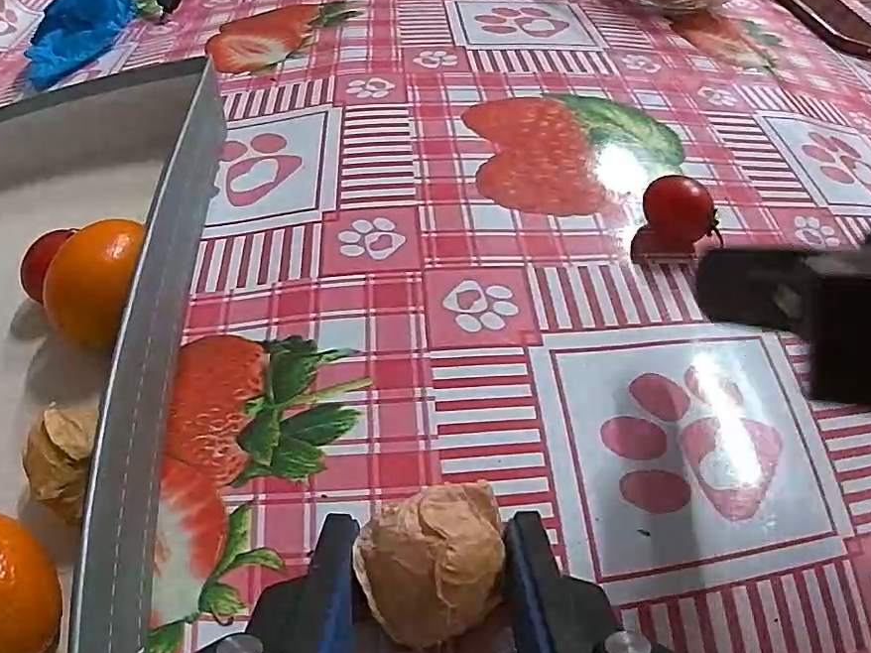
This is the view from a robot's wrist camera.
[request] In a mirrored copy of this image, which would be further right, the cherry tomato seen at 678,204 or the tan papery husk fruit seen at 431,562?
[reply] the tan papery husk fruit
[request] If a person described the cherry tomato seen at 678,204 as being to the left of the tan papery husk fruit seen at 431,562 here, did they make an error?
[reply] yes
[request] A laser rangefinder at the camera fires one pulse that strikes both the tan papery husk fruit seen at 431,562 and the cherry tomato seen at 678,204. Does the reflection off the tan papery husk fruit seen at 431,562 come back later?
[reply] no
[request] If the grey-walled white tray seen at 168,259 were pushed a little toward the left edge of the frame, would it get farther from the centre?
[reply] yes
